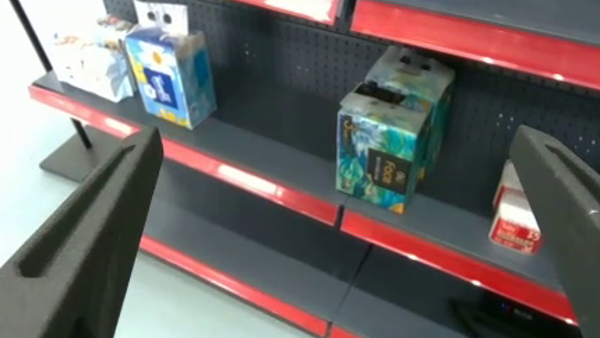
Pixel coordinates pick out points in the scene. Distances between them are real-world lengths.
Query: how far the spot at pixel (247,277) from the spot at pixel (123,126)
Result: 45 centimeters
Query: Give a pixel on a teal box, and its distance along the optical axis in cm.
Result: (392,131), 68 centimeters
